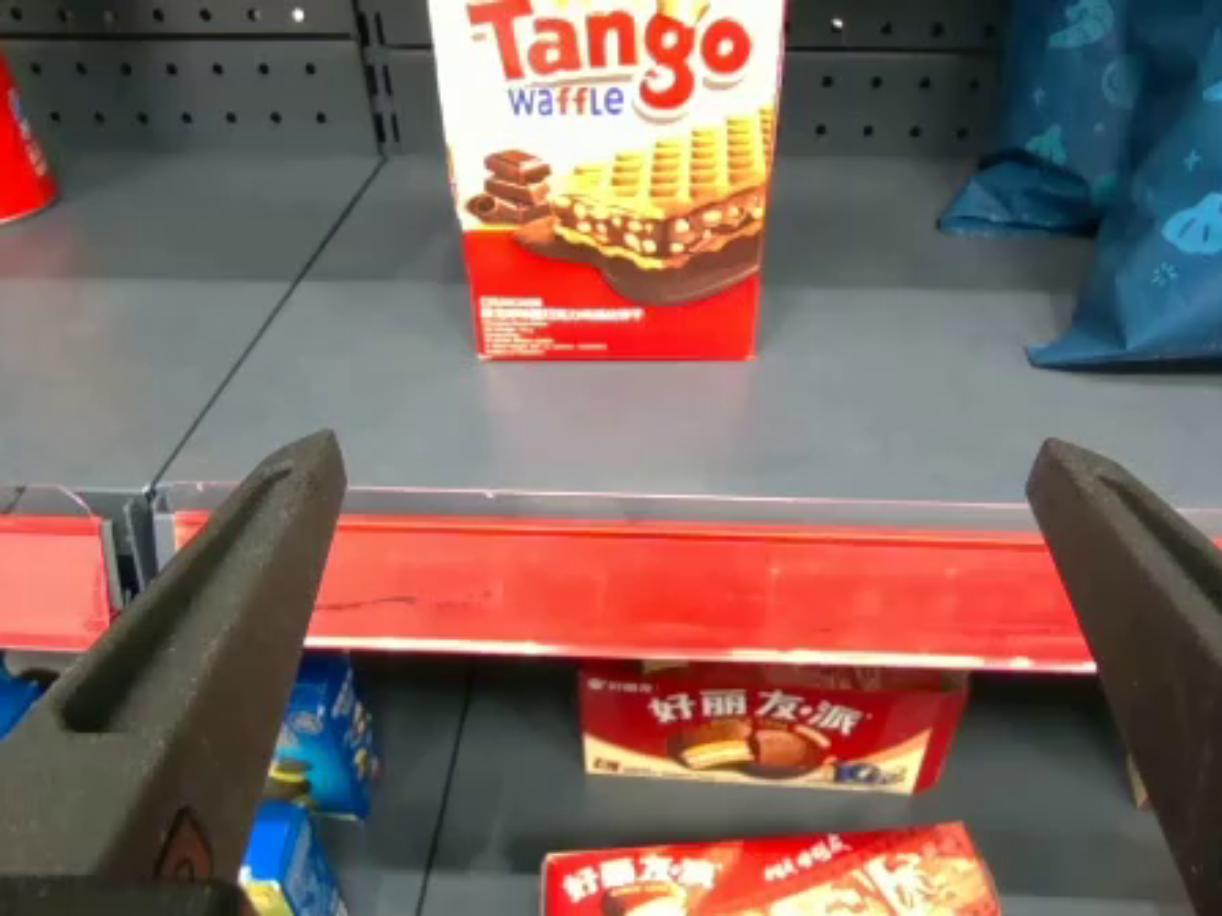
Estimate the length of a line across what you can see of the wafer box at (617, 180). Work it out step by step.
Real size ≈ 9.6 cm
Endpoints: (452, 180), (769, 180)
Size in the image = 769 − 452 = 317 px
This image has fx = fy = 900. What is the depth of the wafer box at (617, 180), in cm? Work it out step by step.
Depth = focal length × real size / size in the image = 900 × 9.6 / 317 = 27.3 cm
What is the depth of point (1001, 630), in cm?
25.3
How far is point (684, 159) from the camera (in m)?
0.266
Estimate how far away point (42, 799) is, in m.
0.068
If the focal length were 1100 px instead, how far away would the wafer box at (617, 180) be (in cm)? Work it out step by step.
Depth = focal length × real size / size in the image = 1100 × 9.6 / 317 = 33.3 cm
